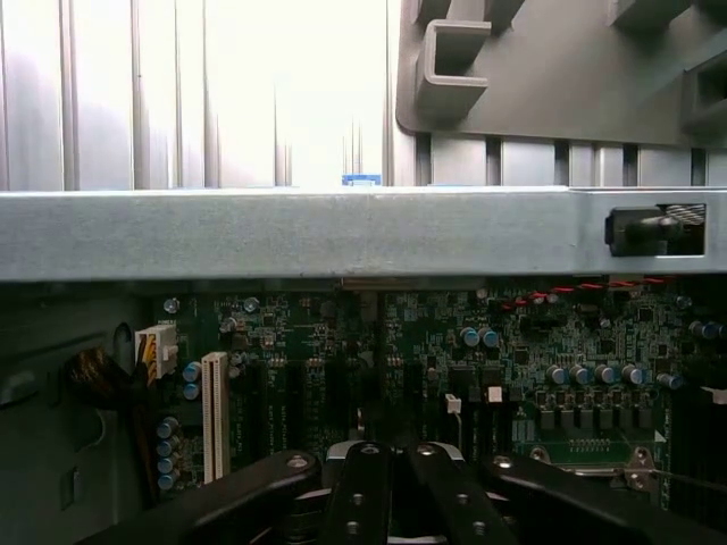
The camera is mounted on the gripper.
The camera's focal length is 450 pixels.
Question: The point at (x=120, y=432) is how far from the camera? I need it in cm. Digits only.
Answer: 21.3

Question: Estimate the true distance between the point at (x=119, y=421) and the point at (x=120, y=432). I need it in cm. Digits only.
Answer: 0.5

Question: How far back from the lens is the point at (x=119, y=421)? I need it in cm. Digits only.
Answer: 21.2

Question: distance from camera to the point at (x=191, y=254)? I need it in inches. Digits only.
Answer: 3.3

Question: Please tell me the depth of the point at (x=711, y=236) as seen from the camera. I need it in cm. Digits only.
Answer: 8.5

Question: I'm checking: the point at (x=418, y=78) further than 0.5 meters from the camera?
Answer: no

